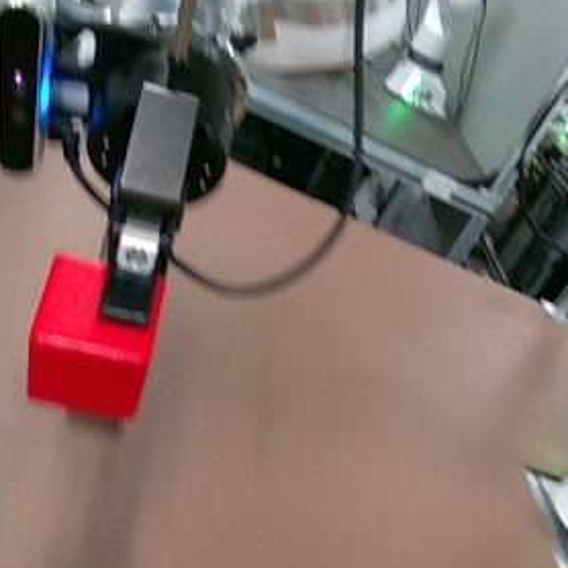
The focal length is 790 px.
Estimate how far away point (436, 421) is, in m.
1.01
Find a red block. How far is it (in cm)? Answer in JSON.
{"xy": [97, 338], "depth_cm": 39.1}
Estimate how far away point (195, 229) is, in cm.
113.1
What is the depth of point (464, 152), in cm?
250.2
